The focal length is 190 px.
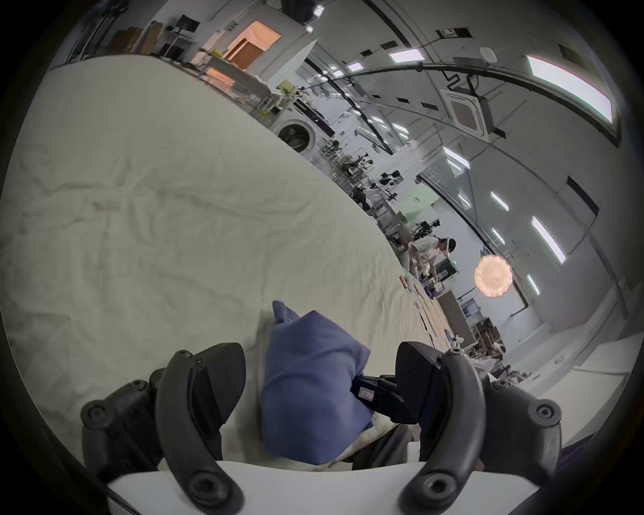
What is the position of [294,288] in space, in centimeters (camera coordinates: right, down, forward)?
(-4.2, 4.6, 28.4)

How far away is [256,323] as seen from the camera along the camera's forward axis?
0.651ft

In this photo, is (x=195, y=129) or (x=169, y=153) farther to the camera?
(x=195, y=129)

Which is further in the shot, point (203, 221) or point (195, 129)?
point (195, 129)

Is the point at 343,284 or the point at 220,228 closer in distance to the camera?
the point at 220,228

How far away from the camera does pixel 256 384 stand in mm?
154

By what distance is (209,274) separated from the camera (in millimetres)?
184

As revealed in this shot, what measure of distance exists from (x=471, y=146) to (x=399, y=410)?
9.331 metres

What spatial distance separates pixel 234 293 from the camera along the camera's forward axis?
19.8 centimetres

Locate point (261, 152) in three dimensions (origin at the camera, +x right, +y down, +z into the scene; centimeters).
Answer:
(-19.0, -32.7, 51.0)

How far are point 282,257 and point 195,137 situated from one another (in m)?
0.324

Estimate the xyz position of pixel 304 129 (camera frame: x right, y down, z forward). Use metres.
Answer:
(-0.199, -1.388, 1.741)

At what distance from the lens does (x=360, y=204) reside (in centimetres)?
520.1

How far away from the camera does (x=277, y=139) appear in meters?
0.809

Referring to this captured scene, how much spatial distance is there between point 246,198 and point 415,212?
5.800 meters

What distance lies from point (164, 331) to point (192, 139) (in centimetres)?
36.7

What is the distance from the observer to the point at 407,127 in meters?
6.592

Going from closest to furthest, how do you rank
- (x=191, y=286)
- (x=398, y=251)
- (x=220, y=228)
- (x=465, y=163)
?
(x=191, y=286) → (x=220, y=228) → (x=398, y=251) → (x=465, y=163)

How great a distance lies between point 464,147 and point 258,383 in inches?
390.03

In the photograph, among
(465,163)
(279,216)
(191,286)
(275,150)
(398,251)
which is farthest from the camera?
(465,163)

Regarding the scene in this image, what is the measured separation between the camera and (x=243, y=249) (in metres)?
0.246

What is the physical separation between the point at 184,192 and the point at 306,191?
427 mm

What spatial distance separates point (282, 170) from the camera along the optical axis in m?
0.550
